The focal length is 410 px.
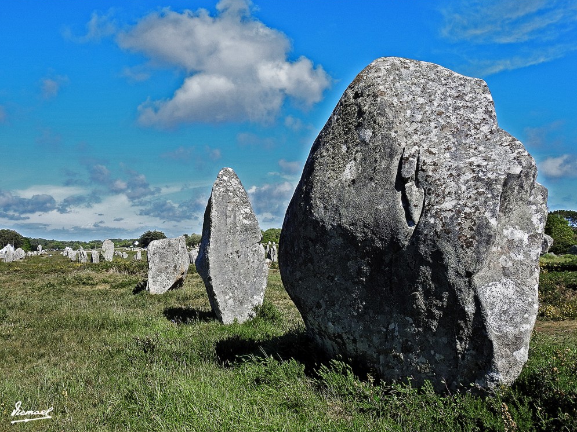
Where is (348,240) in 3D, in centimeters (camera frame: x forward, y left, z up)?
(465, -67, -28)

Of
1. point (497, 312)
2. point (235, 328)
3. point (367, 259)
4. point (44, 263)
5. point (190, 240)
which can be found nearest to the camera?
point (497, 312)

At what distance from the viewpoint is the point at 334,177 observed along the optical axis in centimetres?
483

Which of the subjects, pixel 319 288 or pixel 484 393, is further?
pixel 319 288

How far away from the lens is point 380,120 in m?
4.60

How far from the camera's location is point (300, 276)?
5.22m

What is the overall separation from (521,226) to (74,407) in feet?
17.2

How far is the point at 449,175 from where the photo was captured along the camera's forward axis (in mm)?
4141

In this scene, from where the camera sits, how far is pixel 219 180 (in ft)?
32.7

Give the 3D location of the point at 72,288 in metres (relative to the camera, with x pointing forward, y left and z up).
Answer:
(16.52, 8.66, -2.92)

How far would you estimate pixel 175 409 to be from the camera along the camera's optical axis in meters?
4.31

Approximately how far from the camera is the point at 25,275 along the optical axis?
21.9 m

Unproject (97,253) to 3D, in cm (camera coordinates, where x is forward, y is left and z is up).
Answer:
(3627, 1685, -330)

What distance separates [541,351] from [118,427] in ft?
15.6

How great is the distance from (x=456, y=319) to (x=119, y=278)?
18.6m

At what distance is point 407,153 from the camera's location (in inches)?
172

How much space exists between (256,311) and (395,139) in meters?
6.21

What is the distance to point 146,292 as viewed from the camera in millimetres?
14451

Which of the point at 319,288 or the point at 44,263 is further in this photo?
the point at 44,263

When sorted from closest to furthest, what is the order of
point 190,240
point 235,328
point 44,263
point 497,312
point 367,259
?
1. point 497,312
2. point 367,259
3. point 235,328
4. point 44,263
5. point 190,240

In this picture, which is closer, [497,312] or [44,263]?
[497,312]

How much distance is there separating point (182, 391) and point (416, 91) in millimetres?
4300

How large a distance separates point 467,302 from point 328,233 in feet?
5.39
